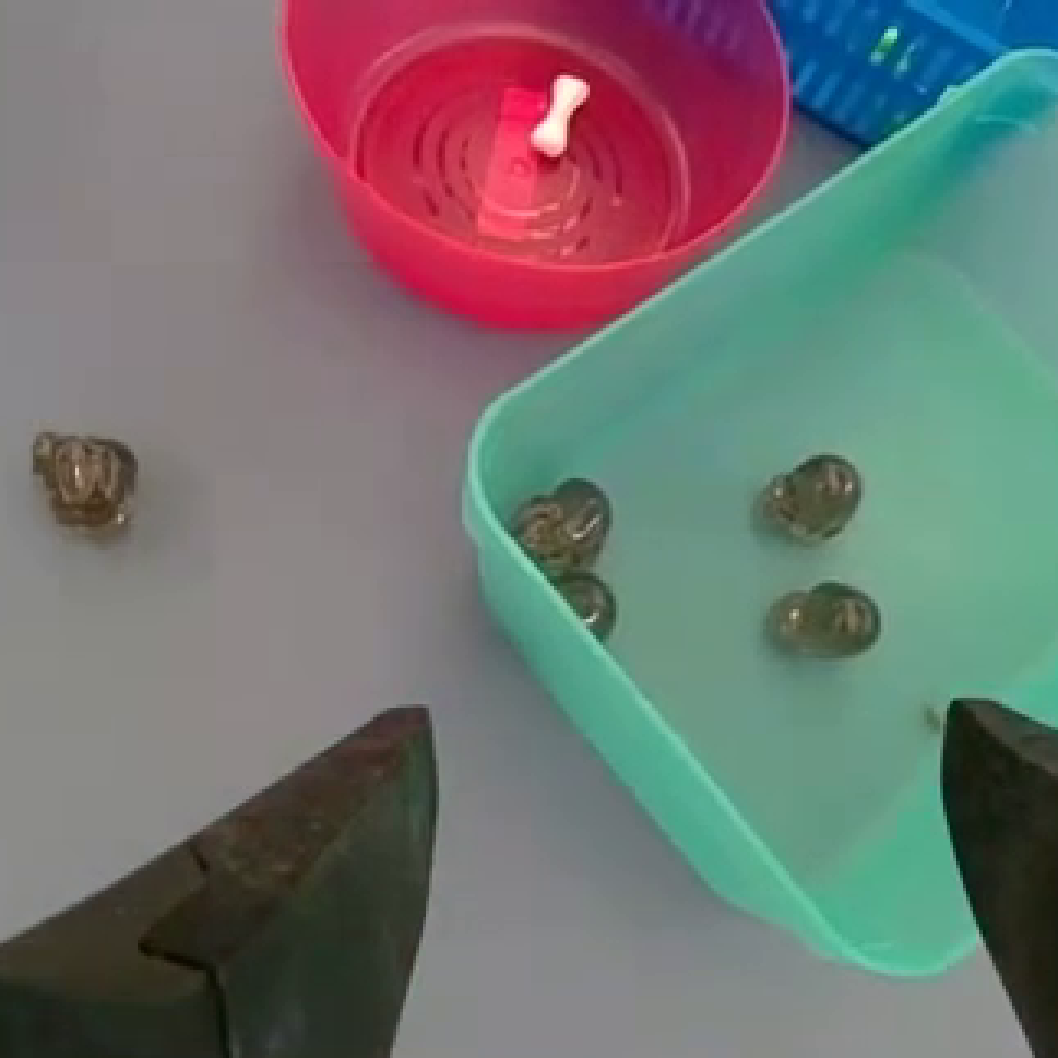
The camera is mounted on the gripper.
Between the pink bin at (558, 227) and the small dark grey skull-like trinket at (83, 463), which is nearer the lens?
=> the small dark grey skull-like trinket
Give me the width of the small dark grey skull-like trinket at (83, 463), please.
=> 1.9 centimetres
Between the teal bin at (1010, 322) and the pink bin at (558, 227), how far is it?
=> 13.0 centimetres
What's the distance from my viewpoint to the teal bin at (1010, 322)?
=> 29.7 centimetres
